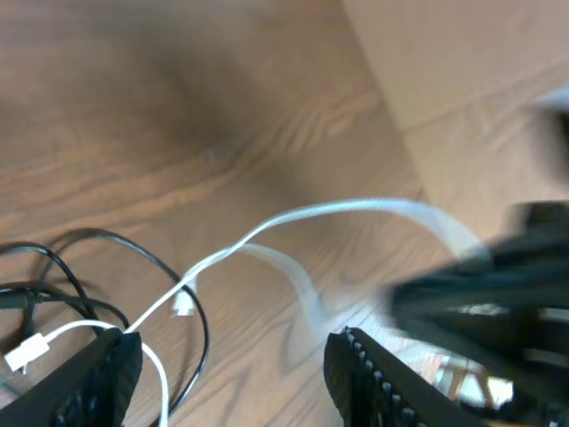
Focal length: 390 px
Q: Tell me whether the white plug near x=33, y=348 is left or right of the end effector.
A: left
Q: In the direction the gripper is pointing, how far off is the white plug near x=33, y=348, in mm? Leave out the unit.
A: 138
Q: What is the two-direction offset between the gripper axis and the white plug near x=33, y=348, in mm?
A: left 147, down 140
